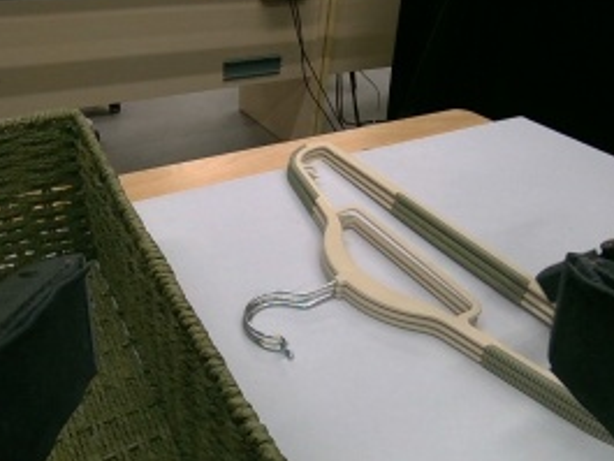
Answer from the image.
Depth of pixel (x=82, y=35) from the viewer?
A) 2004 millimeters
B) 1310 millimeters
B)
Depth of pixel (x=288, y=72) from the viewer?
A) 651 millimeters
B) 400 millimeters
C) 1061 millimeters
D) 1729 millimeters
D)
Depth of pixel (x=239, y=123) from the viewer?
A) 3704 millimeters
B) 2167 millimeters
B)
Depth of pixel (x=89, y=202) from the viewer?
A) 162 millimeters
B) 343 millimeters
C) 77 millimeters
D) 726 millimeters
B)
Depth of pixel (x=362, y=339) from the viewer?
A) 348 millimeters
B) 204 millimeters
A)
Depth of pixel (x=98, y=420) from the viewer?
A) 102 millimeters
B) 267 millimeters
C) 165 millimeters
B)
